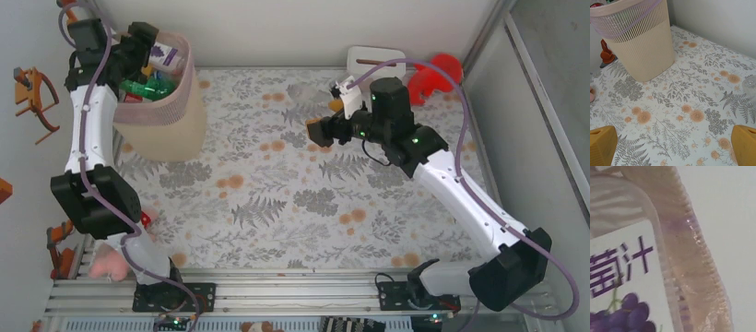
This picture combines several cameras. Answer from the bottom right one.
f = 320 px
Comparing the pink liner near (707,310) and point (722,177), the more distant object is point (722,177).
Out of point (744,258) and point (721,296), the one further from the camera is point (744,258).
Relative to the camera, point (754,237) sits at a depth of 42.0 centimeters.
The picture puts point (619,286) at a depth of 11.4 centimeters.
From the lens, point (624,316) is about 11.4 centimeters away.
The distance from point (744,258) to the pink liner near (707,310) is 28.9 centimeters.
